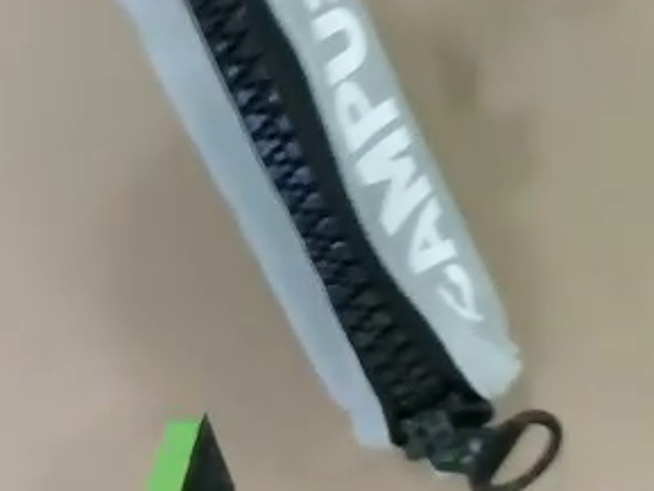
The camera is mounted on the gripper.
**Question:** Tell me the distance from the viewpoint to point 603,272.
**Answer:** 33.3 centimeters

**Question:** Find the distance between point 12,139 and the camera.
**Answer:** 31.9 centimeters

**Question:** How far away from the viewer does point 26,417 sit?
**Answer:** 35.3 centimeters

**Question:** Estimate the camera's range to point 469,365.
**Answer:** 26.1 centimeters

